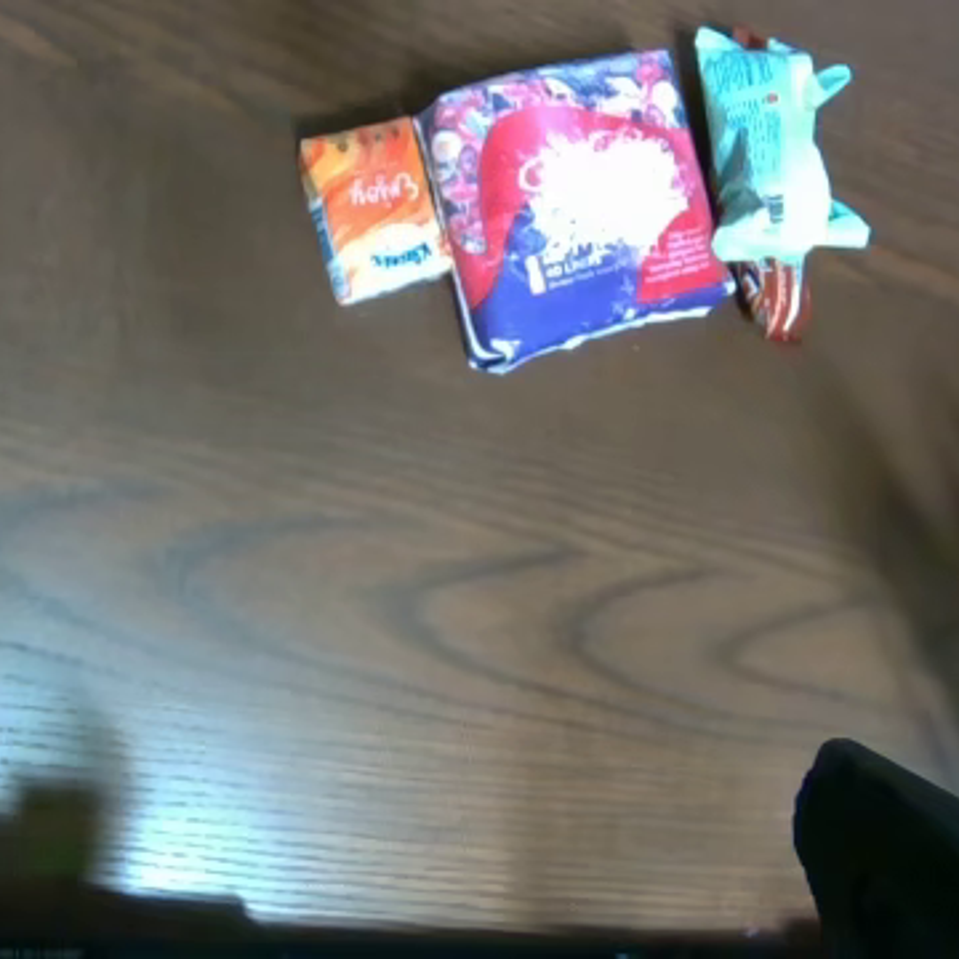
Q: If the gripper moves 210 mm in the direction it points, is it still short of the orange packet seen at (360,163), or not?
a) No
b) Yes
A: b)
